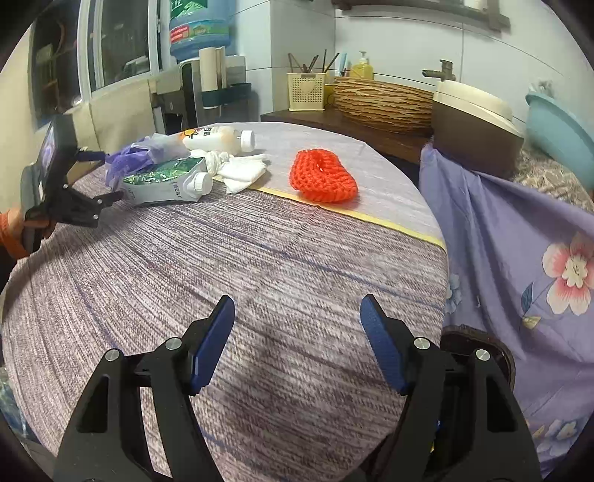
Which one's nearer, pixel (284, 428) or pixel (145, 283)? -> Pixel (284, 428).
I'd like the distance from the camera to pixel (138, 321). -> 14.6 cm.
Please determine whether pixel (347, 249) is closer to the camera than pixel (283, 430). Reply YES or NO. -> NO.
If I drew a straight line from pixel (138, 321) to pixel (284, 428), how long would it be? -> 13.9 cm.
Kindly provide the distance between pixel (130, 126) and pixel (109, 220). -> 84.5 cm.
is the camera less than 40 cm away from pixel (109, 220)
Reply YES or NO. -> YES.
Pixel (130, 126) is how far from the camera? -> 73.8 cm.
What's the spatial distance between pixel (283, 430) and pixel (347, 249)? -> 16.2 cm.
